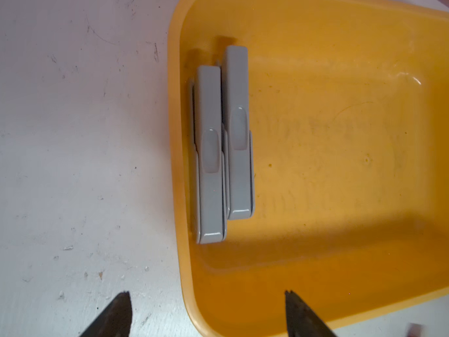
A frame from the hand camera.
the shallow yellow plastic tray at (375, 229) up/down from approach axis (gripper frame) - down by 8.5 cm
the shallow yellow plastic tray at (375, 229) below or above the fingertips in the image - above
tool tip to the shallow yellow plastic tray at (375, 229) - 27.8 cm
